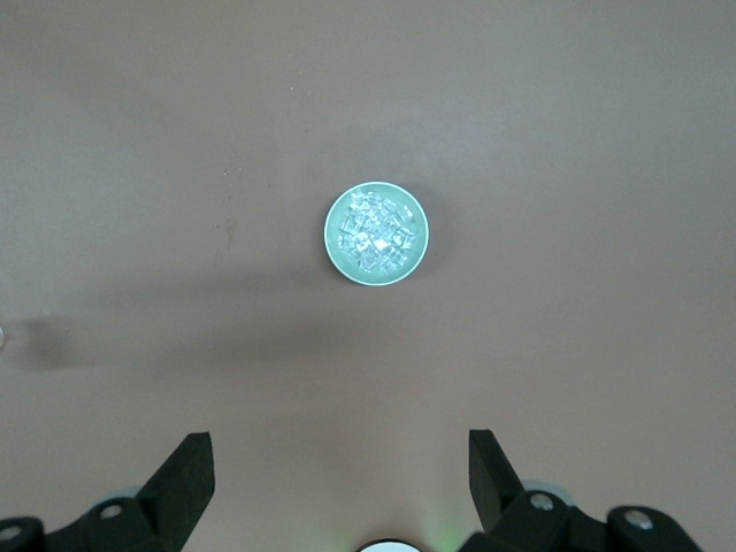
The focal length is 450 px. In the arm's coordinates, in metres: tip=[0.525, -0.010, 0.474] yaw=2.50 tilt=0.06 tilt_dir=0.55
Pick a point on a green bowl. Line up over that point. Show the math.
Green bowl: at (349, 265)
Spot straight below the gripper: (366, 265)
Gap right in the image: about -0.024 m
Gap up in the image: about 0.001 m
Image right, in the arm's axes = (cos(yaw), sin(yaw)) = (cos(2.50), sin(2.50)) = (-0.801, 0.598)
Image up, in the arm's axes = (-sin(yaw), cos(yaw)) = (-0.598, -0.801)
Move = gap right * image right + gap up * image up = -0.024 * (-0.801, 0.598) + 0.001 * (-0.598, -0.801) = (0.019, -0.015) m
Target = tip + move = (0.525, -0.010) + (0.019, -0.015) = (0.544, -0.025) m
Length of the move = sqrt(0.019^2 + (-0.015)^2) = 0.024 m
Lined up to begin with (within 0.02 m)? 0.024 >= 0.02, so no
